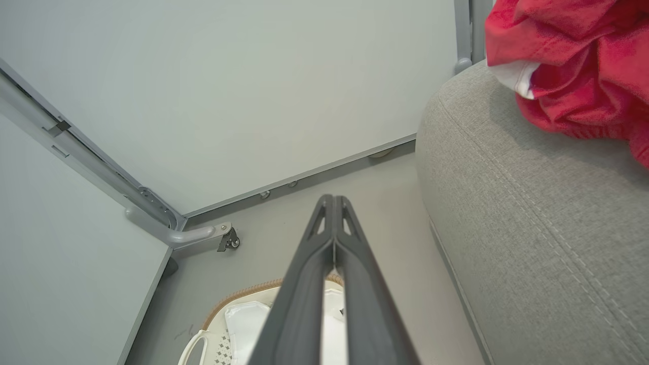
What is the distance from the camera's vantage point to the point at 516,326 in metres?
0.195

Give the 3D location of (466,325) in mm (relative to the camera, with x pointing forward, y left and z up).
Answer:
(413, -243, -245)

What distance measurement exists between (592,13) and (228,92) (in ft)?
2.030

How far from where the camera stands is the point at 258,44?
537 mm

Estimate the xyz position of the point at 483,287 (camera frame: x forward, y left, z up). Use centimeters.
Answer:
(24.5, -16.0, -10.7)

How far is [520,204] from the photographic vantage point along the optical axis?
7.78 inches

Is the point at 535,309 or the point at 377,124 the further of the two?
the point at 377,124

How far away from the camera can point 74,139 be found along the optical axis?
0.632m

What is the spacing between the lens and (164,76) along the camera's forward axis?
1.861 feet

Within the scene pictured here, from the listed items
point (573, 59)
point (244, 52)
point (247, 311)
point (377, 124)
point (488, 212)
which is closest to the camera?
point (573, 59)

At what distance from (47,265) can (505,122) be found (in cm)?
80.3

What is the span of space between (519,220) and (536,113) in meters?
0.086

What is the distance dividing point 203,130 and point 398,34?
53.7 centimetres

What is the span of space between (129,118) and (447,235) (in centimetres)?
77.0

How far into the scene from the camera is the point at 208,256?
79.2cm

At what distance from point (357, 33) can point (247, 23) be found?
23.4 cm

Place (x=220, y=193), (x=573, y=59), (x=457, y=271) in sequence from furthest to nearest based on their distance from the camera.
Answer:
(x=220, y=193), (x=457, y=271), (x=573, y=59)

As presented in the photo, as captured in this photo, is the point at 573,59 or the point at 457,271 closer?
the point at 573,59

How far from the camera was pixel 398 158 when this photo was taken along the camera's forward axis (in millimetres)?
765

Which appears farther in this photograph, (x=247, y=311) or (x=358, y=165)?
(x=358, y=165)

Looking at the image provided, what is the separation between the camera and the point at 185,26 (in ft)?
1.655

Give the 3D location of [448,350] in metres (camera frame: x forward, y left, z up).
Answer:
(0.400, -0.206, -0.279)

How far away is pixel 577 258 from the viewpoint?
15.5 centimetres
